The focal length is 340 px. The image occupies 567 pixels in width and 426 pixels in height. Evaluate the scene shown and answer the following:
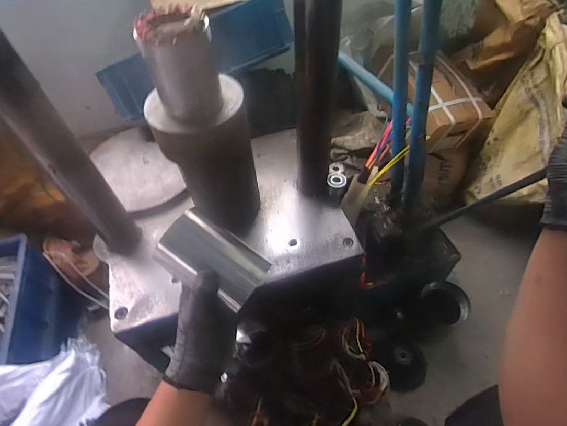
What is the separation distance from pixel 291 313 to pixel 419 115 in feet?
1.818

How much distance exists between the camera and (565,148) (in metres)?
0.310

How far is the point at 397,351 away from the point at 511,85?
834 mm

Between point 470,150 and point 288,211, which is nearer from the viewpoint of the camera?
point 288,211

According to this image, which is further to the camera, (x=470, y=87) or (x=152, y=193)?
(x=470, y=87)

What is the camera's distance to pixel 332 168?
735mm

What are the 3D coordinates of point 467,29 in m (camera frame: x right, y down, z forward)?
(0.704, -0.701, 1.301)

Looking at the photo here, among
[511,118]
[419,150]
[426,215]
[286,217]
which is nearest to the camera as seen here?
[419,150]

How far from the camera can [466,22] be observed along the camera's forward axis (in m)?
1.290

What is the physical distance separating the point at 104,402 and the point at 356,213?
669 millimetres

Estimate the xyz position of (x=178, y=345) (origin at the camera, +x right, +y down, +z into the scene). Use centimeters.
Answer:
(-12.9, 16.3, 41.9)

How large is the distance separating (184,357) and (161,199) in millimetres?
383

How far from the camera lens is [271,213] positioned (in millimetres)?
704

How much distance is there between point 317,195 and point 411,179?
0.636 ft

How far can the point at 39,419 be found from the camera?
62.9 cm

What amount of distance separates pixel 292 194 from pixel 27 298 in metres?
0.710

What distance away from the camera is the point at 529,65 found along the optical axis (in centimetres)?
92.8

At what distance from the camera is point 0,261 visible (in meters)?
0.931

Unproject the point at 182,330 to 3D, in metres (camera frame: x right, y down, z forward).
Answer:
(-0.123, 0.143, 0.416)

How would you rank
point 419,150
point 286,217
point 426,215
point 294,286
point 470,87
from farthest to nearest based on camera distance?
point 470,87, point 294,286, point 426,215, point 286,217, point 419,150

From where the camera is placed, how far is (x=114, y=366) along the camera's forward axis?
97.9cm

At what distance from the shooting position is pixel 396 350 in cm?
90.7

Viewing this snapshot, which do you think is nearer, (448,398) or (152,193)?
(152,193)
